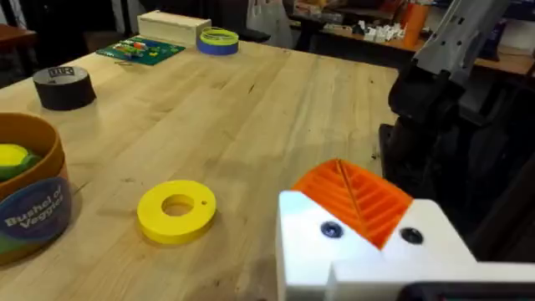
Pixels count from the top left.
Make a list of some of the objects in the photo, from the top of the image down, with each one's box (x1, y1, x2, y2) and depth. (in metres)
1. white plastic bag: [247, 0, 293, 48], 1.503 m
2. yellow ring: [200, 27, 239, 46], 0.870 m
3. green circuit board: [96, 37, 185, 65], 0.793 m
4. blue tape roll: [196, 38, 238, 55], 0.836 m
5. black tape roll: [33, 67, 96, 110], 0.513 m
6. yellow ring: [137, 181, 217, 244], 0.326 m

